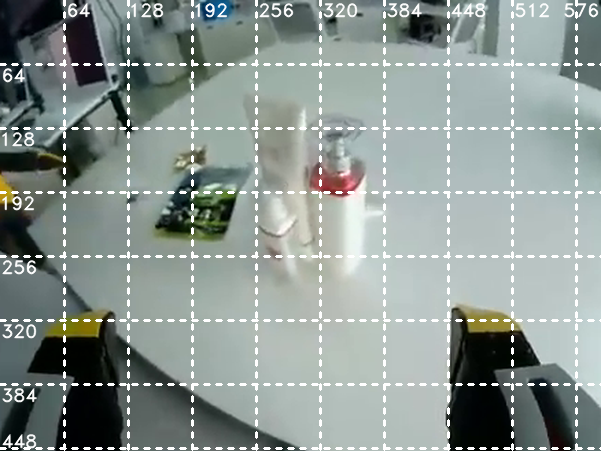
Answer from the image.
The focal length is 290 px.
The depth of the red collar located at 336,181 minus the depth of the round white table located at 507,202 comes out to -4.7 inches.
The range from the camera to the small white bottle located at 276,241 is 10.1 inches.
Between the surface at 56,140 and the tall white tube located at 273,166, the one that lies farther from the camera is the surface at 56,140.
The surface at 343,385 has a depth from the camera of 9.1 inches.
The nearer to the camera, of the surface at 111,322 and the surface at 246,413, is the surface at 111,322.
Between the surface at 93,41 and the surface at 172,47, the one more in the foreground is the surface at 93,41.
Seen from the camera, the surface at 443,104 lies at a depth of 21.3 inches.
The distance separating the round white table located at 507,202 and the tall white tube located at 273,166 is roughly 13.1 inches.
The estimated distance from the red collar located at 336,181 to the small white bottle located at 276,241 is 3.1 inches.
